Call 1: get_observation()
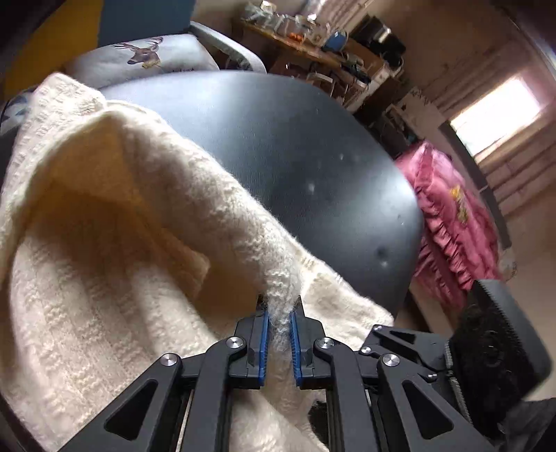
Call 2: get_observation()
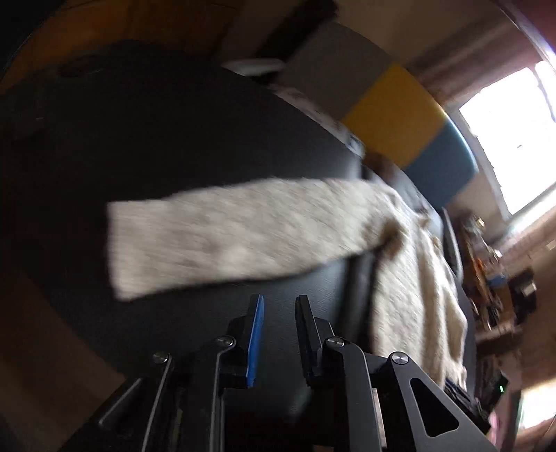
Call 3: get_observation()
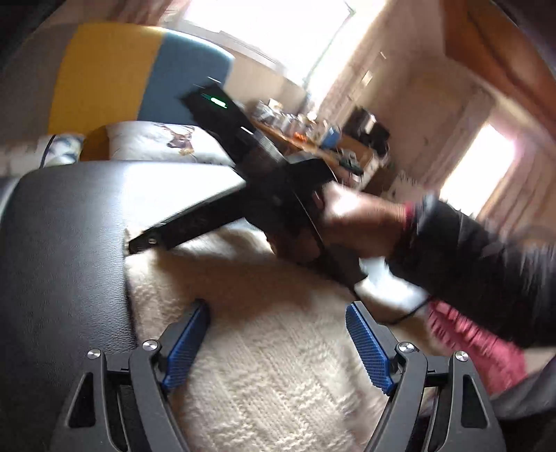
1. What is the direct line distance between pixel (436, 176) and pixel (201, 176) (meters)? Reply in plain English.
distance from pixel (436, 176) to pixel (201, 176) is roughly 2.967 meters
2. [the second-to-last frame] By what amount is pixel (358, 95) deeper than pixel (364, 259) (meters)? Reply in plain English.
The camera's distance to pixel (358, 95) is greater than its distance to pixel (364, 259) by 0.461 meters.
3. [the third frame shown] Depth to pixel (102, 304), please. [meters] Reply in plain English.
The estimated depth of pixel (102, 304) from the camera is 0.127 meters.
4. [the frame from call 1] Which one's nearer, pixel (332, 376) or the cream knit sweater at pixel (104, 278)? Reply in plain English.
Between pixel (332, 376) and the cream knit sweater at pixel (104, 278), the one that comes first in depth is pixel (332, 376).
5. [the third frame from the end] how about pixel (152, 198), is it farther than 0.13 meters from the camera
Nope
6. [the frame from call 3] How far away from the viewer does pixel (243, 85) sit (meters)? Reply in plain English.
Pixel (243, 85) lies at roughly 1.051 meters from the camera.
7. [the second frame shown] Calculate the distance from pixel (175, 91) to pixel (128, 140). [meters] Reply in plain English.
Pixel (175, 91) and pixel (128, 140) sit about 0.139 meters from each other.
